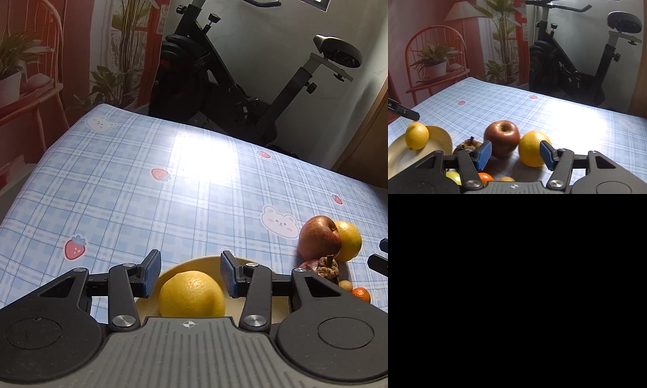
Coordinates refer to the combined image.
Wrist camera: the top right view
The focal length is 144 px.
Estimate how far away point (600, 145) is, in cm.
23.6
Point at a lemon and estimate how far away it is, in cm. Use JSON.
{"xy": [416, 136], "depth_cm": 23.2}
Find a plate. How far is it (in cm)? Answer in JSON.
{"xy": [402, 163], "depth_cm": 21.4}
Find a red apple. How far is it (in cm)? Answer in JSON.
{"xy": [502, 135], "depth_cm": 21.5}
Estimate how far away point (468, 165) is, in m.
0.074
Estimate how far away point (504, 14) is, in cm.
86.0
